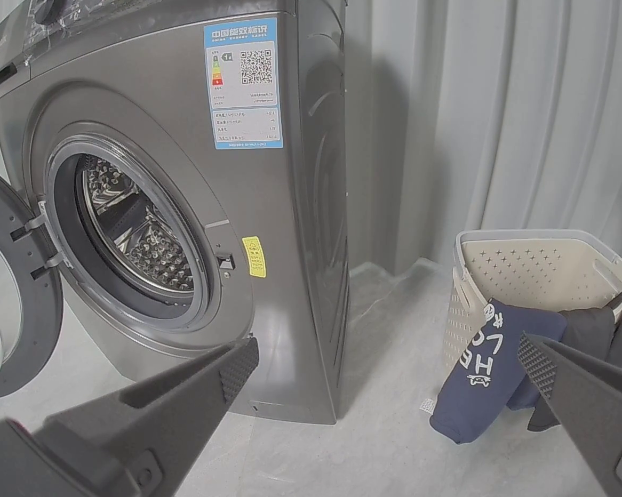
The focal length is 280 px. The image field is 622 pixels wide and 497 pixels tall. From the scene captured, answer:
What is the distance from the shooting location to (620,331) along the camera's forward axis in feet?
0.988

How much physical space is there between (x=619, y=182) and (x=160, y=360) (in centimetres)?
146.3

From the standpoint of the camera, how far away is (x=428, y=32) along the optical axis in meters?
0.530

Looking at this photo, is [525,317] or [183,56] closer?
[183,56]

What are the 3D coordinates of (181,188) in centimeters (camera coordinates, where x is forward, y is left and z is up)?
(30.7, 15.0, 6.3)

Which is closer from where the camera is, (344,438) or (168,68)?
(168,68)

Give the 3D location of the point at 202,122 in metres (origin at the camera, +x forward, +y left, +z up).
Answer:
(0.245, 0.108, 0.114)

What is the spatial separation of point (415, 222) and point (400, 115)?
0.362 metres

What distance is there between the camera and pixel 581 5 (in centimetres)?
34.7

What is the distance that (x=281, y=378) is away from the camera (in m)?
0.478

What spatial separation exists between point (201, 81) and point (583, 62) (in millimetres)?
1013

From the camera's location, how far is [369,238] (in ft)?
3.252

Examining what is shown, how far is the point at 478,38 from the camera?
1.664ft

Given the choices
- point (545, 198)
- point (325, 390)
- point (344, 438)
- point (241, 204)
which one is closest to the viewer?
point (241, 204)

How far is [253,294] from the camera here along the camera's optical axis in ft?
1.199

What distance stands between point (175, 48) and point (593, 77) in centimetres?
103.9

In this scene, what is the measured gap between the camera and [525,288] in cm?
59.5
